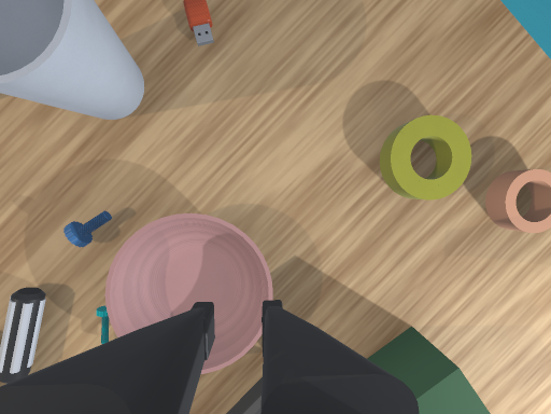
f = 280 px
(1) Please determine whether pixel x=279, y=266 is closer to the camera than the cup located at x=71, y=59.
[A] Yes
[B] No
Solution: [B]
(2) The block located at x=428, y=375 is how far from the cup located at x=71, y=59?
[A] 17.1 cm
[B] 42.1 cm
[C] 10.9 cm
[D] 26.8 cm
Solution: [D]
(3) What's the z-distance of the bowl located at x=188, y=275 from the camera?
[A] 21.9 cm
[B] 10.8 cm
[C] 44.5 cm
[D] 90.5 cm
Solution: [A]
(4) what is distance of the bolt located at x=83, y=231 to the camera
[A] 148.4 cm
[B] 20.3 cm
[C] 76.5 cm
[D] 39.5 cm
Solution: [B]
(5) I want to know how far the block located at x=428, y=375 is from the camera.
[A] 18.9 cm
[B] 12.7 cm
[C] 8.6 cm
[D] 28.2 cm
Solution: [A]
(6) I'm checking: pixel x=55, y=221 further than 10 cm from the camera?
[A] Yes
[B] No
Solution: [A]
